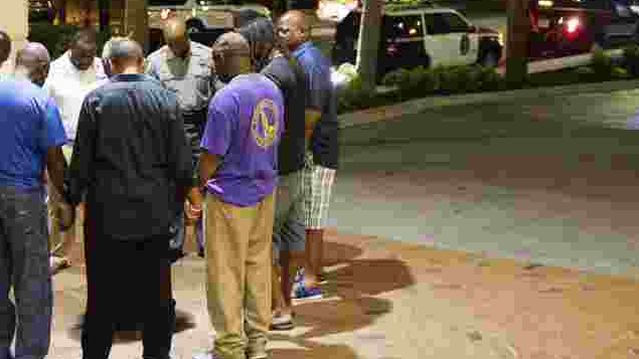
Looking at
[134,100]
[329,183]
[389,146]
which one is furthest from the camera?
[389,146]

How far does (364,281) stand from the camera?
954cm

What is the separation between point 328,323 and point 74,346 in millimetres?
1602

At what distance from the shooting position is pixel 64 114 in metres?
9.35

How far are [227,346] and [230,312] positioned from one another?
0.19 meters

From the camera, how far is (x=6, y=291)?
7233mm

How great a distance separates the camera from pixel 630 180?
13.6 m

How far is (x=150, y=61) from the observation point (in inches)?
367

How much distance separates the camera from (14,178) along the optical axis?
23.0 feet

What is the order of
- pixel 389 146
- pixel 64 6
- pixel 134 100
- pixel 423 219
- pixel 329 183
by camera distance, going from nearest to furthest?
pixel 134 100, pixel 329 183, pixel 423 219, pixel 389 146, pixel 64 6

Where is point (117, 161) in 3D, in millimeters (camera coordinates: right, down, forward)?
(-1059, -94, 6976)

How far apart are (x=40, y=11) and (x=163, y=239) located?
33.7 m

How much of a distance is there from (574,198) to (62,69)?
17.7 ft

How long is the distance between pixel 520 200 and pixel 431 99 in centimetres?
803

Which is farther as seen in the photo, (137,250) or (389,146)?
(389,146)

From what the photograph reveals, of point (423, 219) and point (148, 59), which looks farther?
point (423, 219)

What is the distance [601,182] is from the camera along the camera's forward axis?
13481 millimetres

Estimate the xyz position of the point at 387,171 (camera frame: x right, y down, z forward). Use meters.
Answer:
(0.72, -0.09, 14.22)

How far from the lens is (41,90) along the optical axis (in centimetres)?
726

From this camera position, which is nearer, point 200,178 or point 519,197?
point 200,178

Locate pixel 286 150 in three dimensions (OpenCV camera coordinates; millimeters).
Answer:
(-197, -173, 7934)

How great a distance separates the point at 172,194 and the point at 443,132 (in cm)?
1050

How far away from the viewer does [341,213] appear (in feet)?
39.1
